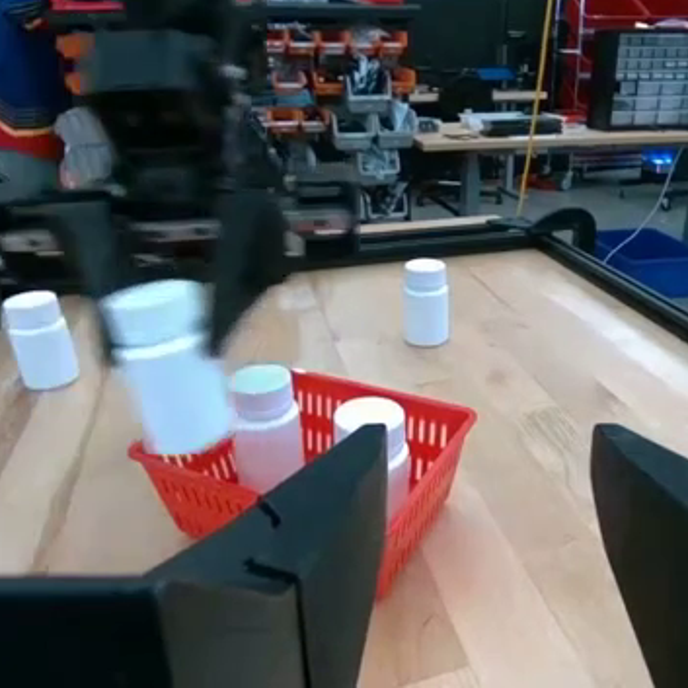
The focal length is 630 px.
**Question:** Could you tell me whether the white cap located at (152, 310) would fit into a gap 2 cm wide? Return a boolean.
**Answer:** false

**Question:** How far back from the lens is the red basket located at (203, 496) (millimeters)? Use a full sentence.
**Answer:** The z-distance from the camera to the red basket located at (203, 496) is 296 mm.

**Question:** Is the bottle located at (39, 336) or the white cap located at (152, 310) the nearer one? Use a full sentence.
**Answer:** Of the two, the bottle located at (39, 336) and the white cap located at (152, 310), the one nearest the camera is the white cap.

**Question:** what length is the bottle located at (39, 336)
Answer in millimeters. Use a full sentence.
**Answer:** Measured along its longest side, the bottle located at (39, 336) is about 74 mm.

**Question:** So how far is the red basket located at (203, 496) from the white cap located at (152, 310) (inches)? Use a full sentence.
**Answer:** The estimated distance from the white cap located at (152, 310) to the red basket located at (203, 496) is 3.7 in.

